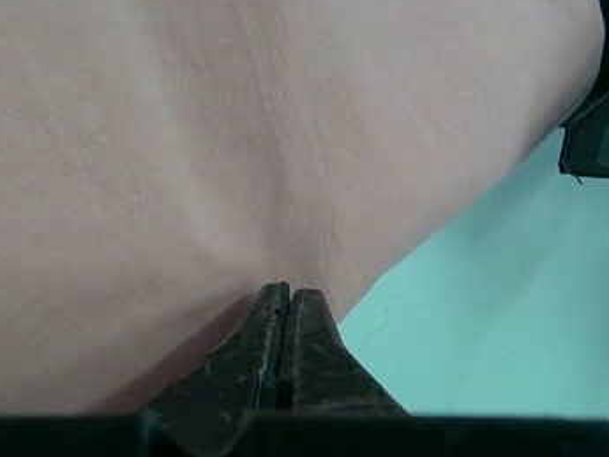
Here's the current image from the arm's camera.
[request] Can you see whether the spot at x=436, y=390 or the spot at x=156, y=134 is farther from the camera?
[reply] The spot at x=436, y=390
[request] I'd like the distance from the camera to the spot at x=27, y=307. Give it in millimetres. No need to be exact.
[reply] 112 millimeters
[request] Give me the difference in range between the spot at x=502, y=69 and the spot at x=115, y=138, the first being farther. Give it in millimetres. No need to be exact.
[reply] 80 millimeters
[request] How much is the distance from the spot at x=246, y=101 to the spot at x=436, y=390? Give it in millimetres. No need to be exact.
[reply] 135 millimeters
[request] Are the camera and the spot at x=101, y=346 separated by more than 290 millimeters?
[reply] No
[request] distance camera the spot at x=246, y=101
Give it in millimetres. No need to be exact.
[reply] 144 millimeters
